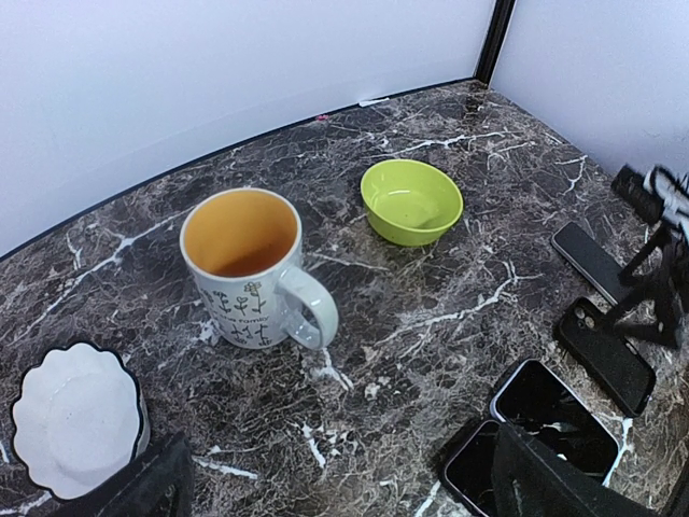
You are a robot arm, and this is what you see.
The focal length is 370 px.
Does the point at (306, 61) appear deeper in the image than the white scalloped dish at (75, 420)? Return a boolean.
True
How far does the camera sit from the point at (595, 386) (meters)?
0.313 meters
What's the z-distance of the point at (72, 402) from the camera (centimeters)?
26.2 centimeters
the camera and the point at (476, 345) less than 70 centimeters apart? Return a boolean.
True
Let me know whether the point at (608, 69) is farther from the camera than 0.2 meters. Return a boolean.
True
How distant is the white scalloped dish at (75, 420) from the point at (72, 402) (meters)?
0.018 meters
